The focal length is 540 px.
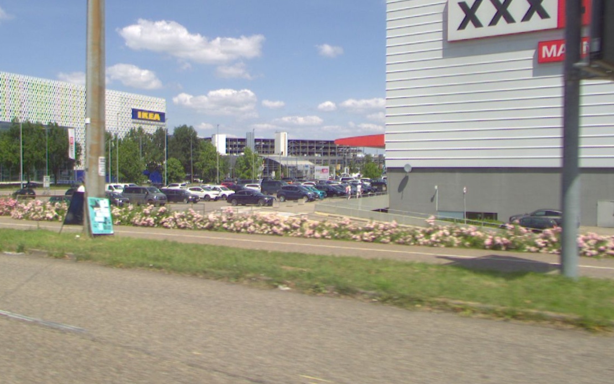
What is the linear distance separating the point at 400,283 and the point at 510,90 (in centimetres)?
4854

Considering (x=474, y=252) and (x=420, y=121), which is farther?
(x=420, y=121)

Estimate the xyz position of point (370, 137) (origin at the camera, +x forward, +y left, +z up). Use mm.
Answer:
(58020, -6408, 5501)

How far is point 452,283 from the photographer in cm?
807

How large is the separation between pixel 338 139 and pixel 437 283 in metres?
52.2

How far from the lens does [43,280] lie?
26.4 ft

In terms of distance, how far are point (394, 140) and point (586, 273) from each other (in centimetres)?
4819

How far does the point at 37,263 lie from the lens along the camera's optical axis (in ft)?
32.0

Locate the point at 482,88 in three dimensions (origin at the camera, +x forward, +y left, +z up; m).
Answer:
(53.18, -16.14, 9.32)

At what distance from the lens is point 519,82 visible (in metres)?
51.8

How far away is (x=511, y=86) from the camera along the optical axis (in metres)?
52.1

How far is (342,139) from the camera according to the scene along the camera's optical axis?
195ft

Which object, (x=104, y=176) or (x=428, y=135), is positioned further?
(x=428, y=135)

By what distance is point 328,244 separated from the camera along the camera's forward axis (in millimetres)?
12888

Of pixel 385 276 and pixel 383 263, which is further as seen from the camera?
pixel 383 263

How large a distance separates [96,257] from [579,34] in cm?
862

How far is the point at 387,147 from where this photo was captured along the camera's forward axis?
57.3 metres

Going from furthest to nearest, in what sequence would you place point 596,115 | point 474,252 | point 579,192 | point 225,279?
point 596,115, point 474,252, point 225,279, point 579,192

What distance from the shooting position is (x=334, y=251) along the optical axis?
445 inches

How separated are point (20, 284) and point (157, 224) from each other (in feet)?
28.3

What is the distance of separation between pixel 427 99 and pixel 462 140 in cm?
512

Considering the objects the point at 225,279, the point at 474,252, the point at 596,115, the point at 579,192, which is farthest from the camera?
the point at 596,115

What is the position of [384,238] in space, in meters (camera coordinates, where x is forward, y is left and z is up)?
(13.46, -1.83, -1.08)
